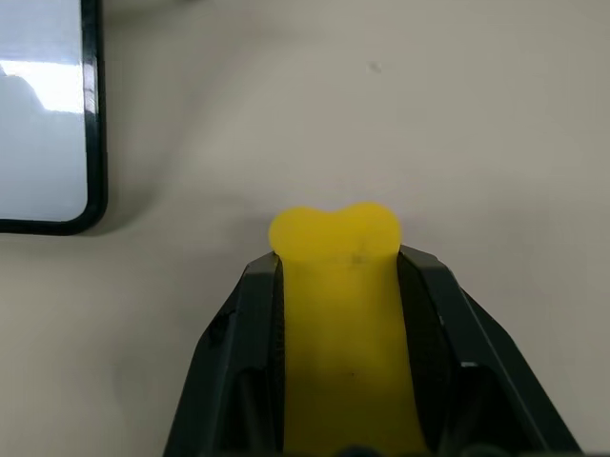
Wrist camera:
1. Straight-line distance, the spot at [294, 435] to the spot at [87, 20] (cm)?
10.1 centimetres.
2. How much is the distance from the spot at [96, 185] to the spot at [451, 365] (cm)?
8.7 centimetres.
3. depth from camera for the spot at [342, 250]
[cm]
9.2 centimetres.
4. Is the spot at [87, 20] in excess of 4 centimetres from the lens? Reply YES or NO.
YES.
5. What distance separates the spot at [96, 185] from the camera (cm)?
9.1 centimetres.
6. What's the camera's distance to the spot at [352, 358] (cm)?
8.3 centimetres.
